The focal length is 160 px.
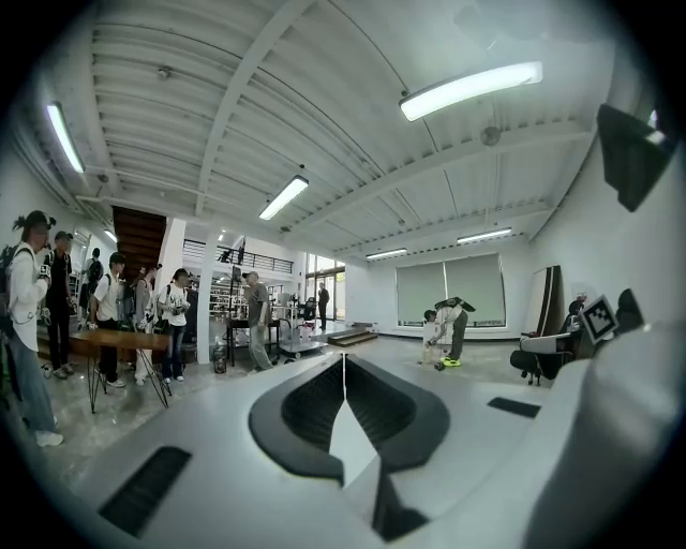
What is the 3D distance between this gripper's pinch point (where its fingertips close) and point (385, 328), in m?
6.011

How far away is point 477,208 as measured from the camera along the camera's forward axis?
224.5 centimetres

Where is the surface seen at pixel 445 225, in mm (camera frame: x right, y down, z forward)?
(2194, -1019, 2846)

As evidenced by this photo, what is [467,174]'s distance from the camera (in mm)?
1587

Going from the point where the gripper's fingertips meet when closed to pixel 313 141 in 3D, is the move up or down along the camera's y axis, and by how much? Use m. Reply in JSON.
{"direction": "up", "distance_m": 1.490}

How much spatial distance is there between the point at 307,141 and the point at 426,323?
435.3 cm

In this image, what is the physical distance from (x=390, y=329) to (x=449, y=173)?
5015 millimetres

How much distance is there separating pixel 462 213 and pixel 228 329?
4.972m

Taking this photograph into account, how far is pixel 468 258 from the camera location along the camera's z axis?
158.79 inches

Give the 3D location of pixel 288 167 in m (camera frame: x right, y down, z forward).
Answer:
(-0.625, -1.382, 1.788)

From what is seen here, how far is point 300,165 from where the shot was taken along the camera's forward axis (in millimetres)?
1734

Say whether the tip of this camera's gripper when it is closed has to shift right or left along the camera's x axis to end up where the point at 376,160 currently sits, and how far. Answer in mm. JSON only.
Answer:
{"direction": "right", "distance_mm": 457}

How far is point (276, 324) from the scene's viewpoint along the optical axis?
120.47 inches

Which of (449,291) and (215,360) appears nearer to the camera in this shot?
(215,360)

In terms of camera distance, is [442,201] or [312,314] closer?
[442,201]

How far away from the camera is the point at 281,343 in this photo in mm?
3446

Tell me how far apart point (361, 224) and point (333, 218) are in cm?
62.6

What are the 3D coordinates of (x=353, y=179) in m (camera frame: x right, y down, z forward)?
(0.212, -1.318, 2.007)

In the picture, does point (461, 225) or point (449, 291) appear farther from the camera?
point (449, 291)

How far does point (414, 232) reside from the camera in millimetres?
3362

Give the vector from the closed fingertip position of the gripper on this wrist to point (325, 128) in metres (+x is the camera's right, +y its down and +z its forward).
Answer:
(-0.130, -1.513, 1.146)

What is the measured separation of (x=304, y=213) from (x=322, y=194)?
694mm

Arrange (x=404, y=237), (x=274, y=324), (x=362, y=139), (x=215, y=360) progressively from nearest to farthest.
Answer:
(x=362, y=139) < (x=215, y=360) < (x=274, y=324) < (x=404, y=237)

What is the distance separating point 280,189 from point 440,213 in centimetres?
283.7

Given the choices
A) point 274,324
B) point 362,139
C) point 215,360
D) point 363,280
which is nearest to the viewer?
point 362,139

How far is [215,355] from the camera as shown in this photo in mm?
2246

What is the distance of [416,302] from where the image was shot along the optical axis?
507.5 centimetres
